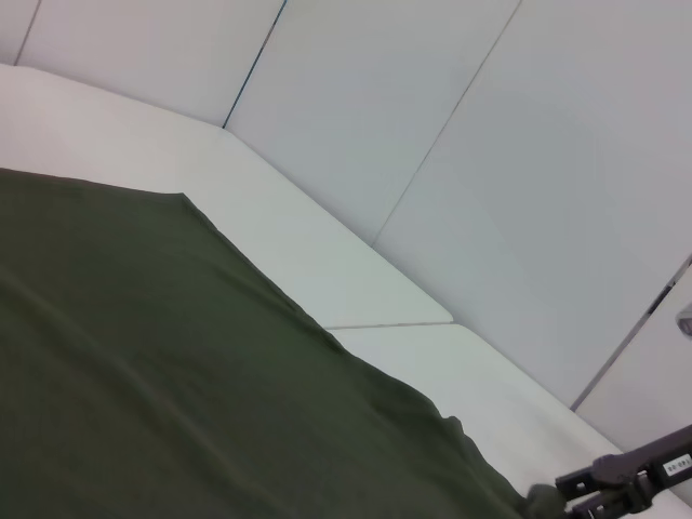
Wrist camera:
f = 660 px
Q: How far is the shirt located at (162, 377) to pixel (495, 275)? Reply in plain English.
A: Best guess: 58 cm.
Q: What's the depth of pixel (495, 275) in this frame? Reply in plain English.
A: 92 cm or so.
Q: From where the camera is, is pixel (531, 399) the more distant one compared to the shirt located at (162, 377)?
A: yes
